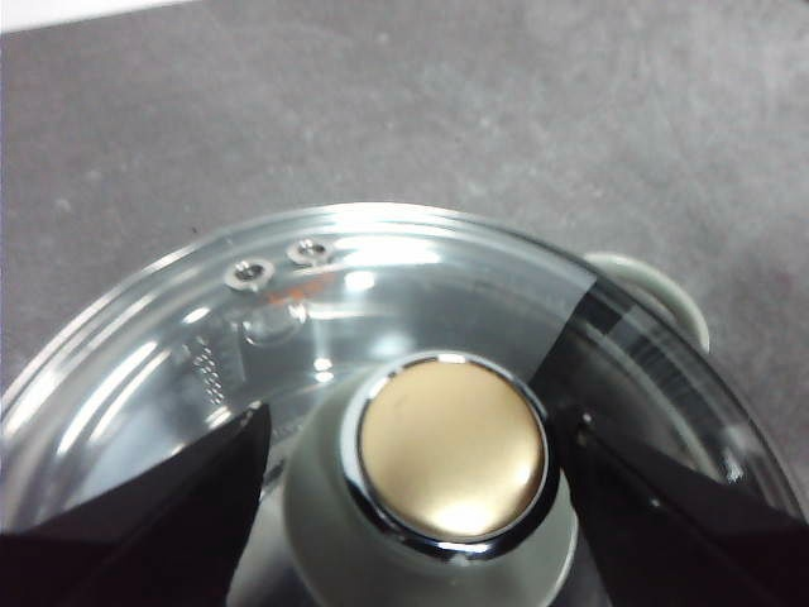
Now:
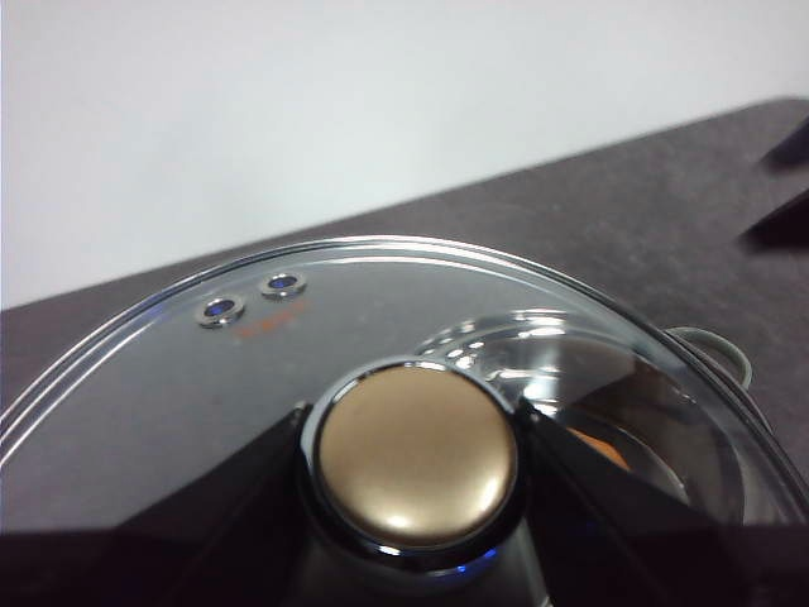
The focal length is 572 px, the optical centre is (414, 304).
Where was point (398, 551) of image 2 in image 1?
moved
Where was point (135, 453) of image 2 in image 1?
out of view
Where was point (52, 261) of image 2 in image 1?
out of view
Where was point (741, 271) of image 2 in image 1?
[615, 145]
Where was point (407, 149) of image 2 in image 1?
out of view
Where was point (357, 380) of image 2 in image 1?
moved
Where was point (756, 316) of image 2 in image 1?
[636, 210]
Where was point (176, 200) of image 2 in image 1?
out of view
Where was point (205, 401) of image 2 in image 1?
out of view
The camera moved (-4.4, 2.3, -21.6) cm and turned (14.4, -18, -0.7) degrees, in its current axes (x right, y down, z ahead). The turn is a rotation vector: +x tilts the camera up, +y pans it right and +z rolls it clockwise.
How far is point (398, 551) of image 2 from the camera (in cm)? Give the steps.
Match in image 1: it moved, so can't triangulate
Depth by eye ≈ 9.0 cm
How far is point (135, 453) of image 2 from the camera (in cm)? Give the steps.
Match in image 1: out of view, so can't triangulate
Depth by eye ≈ 16.9 cm
